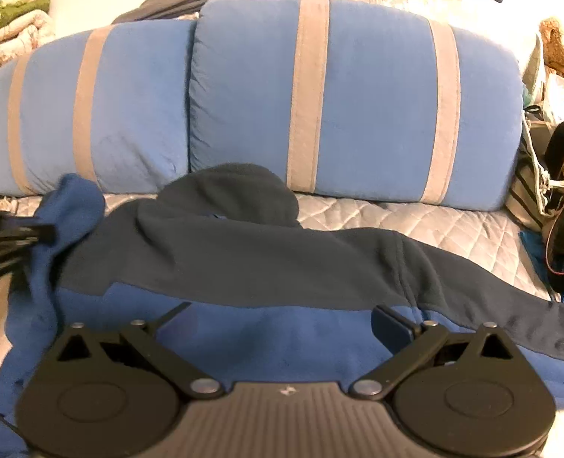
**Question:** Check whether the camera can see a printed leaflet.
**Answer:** no

**Question:** Point (498,187) — depth (centimeters)?
**Answer:** about 38.0 centimeters

**Question:** Give a pixel on the quilted grey cover, and its distance along the optical axis in centimeters. (Use "none" if it's out of view.)
**Answer:** (417,226), 35.1 centimeters

